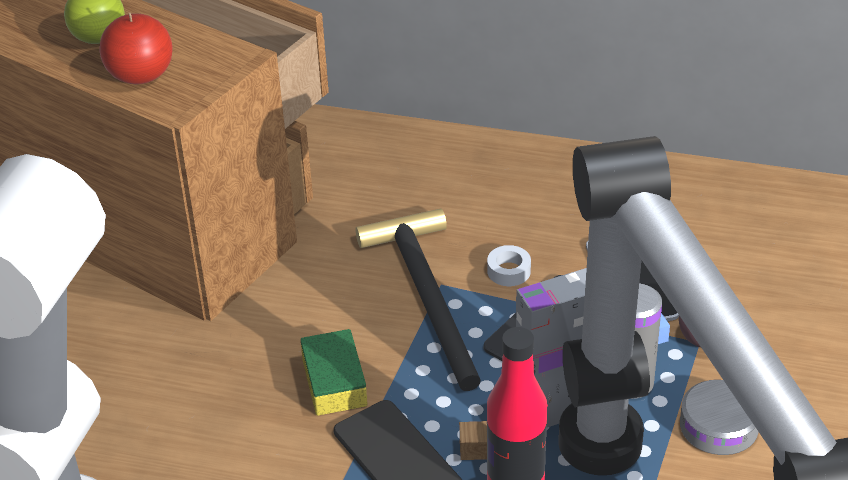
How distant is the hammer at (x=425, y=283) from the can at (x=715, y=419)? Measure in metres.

Approx. 0.39 meters

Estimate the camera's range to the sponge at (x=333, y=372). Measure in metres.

Approx. 1.76 meters

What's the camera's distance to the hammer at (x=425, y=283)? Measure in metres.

Approx. 1.88 meters

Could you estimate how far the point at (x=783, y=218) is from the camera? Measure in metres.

Approx. 1.99 meters

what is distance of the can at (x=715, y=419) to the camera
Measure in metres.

Approx. 1.70 meters

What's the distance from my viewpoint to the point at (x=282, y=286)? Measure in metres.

Approx. 1.92 meters

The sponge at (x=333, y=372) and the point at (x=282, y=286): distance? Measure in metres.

Approx. 0.20 meters

